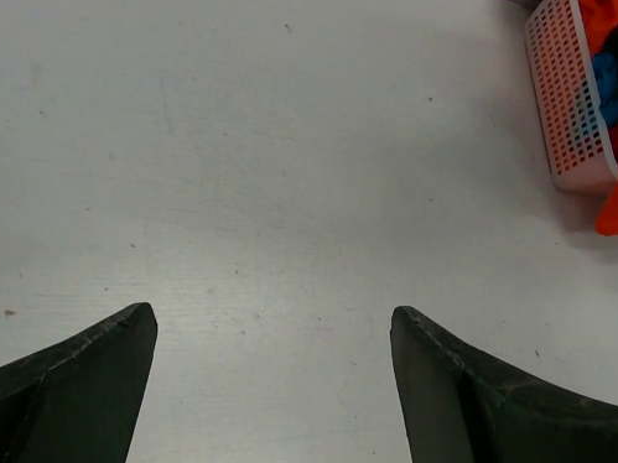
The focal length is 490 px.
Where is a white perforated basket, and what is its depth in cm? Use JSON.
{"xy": [582, 160], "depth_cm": 63.0}
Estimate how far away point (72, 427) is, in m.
0.10
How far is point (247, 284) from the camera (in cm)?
45.2
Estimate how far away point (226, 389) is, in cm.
42.1
